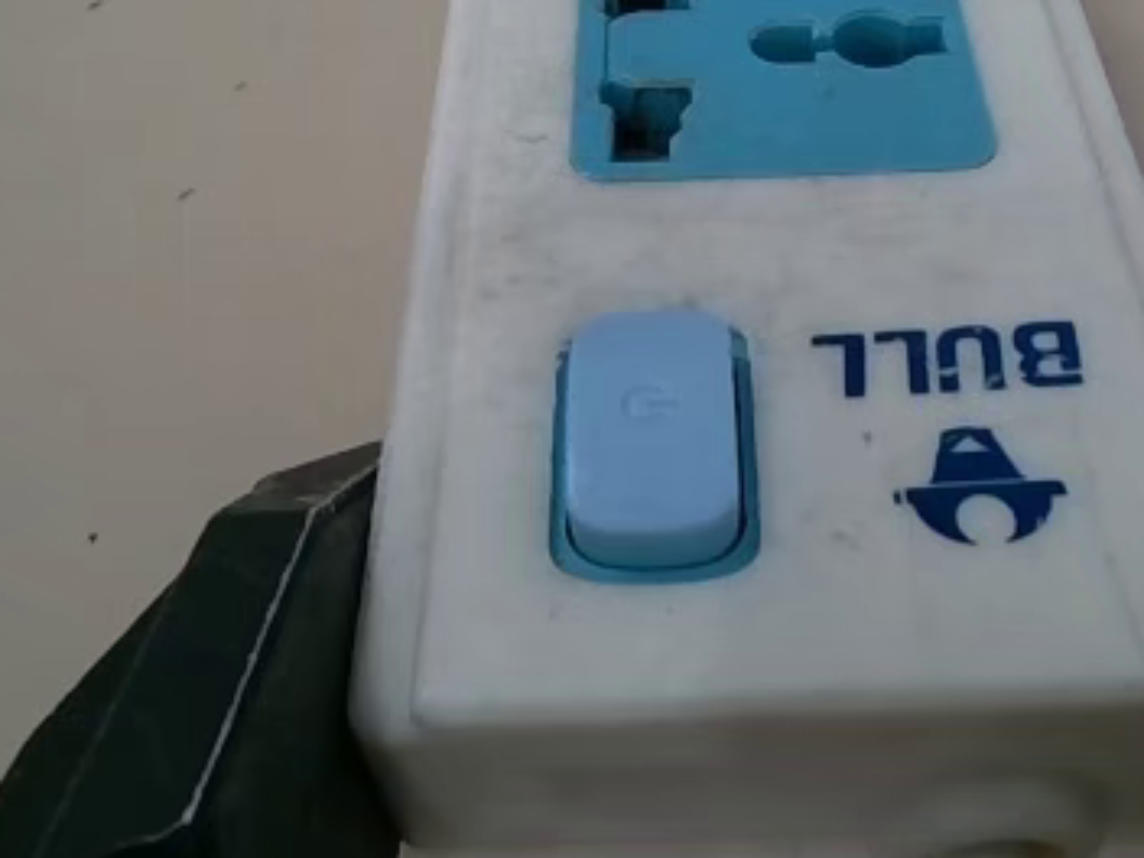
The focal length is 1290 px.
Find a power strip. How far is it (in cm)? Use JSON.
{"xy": [820, 541], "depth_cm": 7.5}
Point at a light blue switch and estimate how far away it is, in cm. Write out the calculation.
Position in the image: (654, 485)
Opposite edges: (563, 440), (739, 440)
Apparent size = 739 - 563 = 176 px
Actual size ~ 1.0 cm
Depth = focal length * actual size / apparent size = 1290 * 1.0 / 176 = 7.3 cm
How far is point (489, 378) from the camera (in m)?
0.083
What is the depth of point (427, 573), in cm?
7.4
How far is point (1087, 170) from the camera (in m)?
0.093
